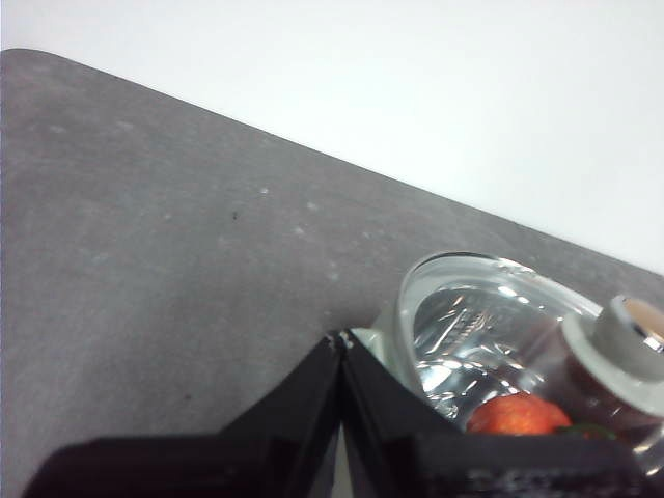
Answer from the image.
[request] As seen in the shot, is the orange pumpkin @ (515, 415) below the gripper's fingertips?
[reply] Yes.
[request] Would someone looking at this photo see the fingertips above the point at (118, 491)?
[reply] Yes.
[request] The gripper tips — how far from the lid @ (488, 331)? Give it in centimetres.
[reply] Around 25.2 centimetres, I'd say.
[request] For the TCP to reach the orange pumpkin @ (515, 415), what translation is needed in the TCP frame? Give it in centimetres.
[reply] It's 10.4 centimetres to the right, 11.9 centimetres down and 11.4 centimetres forward.
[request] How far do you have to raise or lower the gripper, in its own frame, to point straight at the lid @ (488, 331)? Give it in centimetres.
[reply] The up/down offset of the lid @ (488, 331) from the tool axis, in the end effector's frame, is 11.1 centimetres down.
